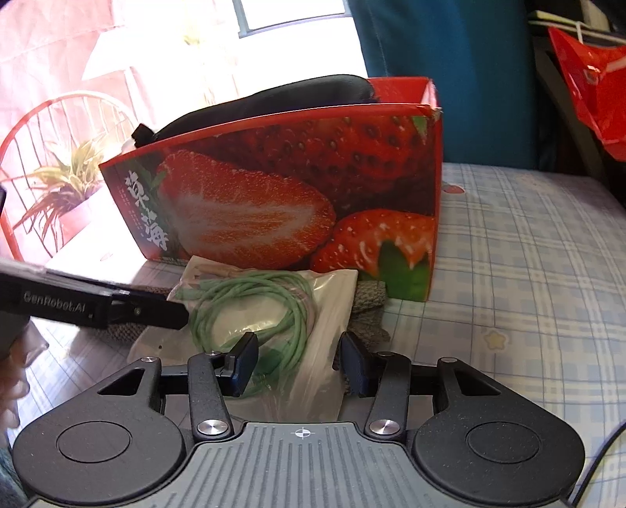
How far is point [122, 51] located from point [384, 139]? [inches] 29.5 in
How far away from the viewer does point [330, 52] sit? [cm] 149.5 cm
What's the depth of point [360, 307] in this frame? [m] 0.179 m
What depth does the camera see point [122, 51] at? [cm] 45.6 cm
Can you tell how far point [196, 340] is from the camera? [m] 0.168 m
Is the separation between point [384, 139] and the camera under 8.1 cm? no
